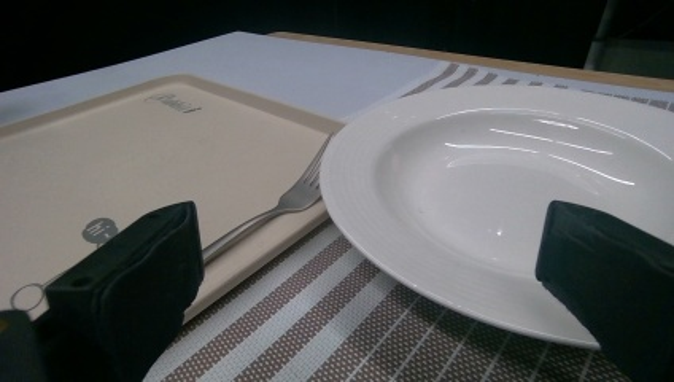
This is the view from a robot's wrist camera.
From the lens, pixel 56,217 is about 9 in away.
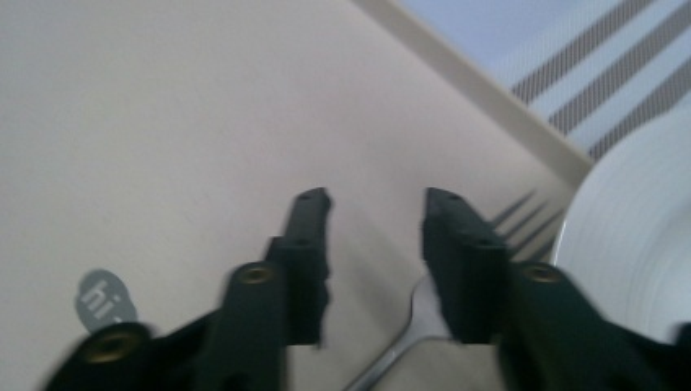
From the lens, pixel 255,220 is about 6 in away.
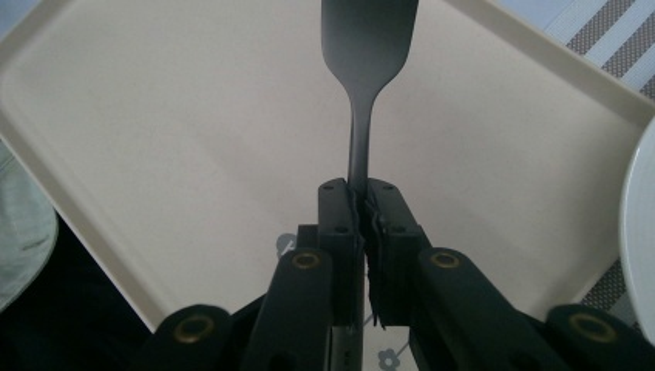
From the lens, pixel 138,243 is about 8 in away.
